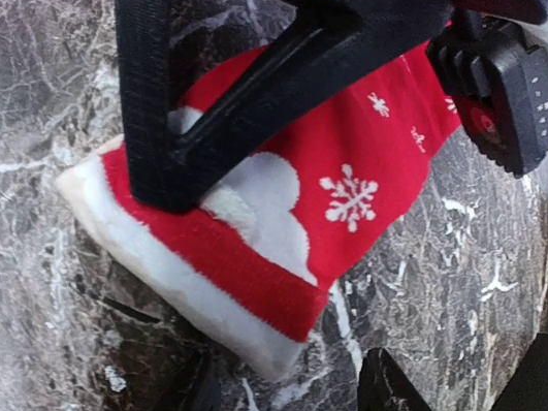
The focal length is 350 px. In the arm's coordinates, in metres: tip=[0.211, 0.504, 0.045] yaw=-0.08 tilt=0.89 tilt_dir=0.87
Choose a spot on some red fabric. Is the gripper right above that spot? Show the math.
Red fabric: at (351, 131)
Going straight down, the gripper lands at: (251, 351)
Gap right in the picture ≈ 0.037 m
Gap up in the picture ≈ 0.071 m
Picture right, in the arm's axes = (cos(yaw), sin(yaw)) = (cos(-0.08), sin(-0.08)) = (0.997, -0.080)
Picture up, in the arm's axes = (-sin(yaw), cos(yaw)) = (0.080, 0.997)
Move = gap right · picture right + gap up · picture up = 0.037 · (0.997, -0.080) + 0.071 · (0.080, 0.997) = (0.043, 0.068) m
Goal = tip + move = (0.211, 0.504) + (0.043, 0.068) = (0.254, 0.572) m
Length of the move = √(0.043² + 0.068²) = 0.080 m
Lined up (within 0.02 m)? 0.080 ≥ 0.02, so no
